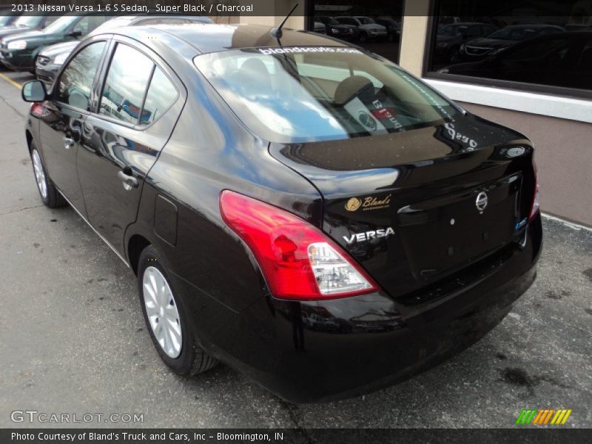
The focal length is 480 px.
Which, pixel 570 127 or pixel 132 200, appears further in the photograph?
pixel 570 127

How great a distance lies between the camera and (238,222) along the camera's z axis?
5.79 ft

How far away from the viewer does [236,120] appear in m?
2.03

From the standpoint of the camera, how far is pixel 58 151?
11.7 feet

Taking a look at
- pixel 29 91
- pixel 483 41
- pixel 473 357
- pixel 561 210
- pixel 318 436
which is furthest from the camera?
pixel 483 41

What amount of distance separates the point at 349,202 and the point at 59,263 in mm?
2826

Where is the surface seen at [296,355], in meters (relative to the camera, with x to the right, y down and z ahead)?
(0.00, 0.47, 1.70)

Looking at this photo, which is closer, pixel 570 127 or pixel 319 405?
pixel 319 405

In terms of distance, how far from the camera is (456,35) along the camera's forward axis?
538cm

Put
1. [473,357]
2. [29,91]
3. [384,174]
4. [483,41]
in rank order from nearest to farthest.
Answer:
[384,174] → [473,357] → [29,91] → [483,41]

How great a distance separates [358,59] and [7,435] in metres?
2.62

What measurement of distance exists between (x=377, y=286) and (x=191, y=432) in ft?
3.80

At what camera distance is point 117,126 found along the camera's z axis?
2.67m

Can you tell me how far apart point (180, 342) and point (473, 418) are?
144cm

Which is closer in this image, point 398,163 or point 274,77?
point 398,163

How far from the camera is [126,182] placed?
2473 millimetres

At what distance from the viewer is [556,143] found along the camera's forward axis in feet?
14.0

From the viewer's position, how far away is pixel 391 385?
1.87 m

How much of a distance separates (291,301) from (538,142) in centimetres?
369

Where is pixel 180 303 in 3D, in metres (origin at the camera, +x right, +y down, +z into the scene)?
(-0.53, 0.37, 2.19)

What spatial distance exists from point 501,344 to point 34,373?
2571 mm

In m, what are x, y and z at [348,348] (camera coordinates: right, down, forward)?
(0.18, 0.44, 1.69)

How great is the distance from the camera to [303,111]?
2.20m
